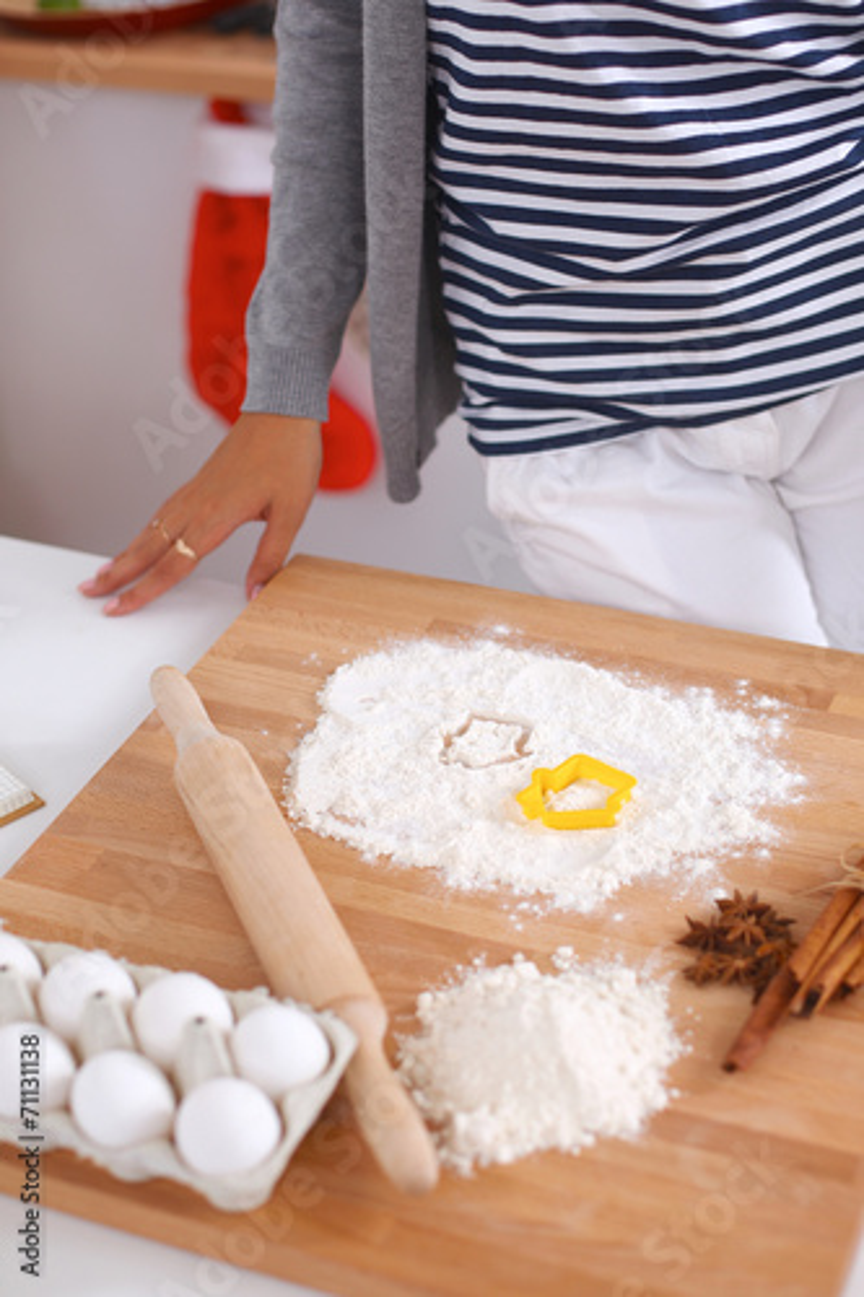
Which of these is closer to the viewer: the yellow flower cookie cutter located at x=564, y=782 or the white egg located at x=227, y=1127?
The white egg, it seems.

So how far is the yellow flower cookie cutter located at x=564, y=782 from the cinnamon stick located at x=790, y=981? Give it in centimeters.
They're about 21.8 cm apart.

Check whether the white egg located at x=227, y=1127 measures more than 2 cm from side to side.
yep

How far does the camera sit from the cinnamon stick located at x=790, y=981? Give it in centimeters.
Its depth is about 115.8 cm.

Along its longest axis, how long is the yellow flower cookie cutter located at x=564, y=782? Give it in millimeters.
It comes to about 73 mm.

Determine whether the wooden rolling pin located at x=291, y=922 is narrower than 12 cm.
yep

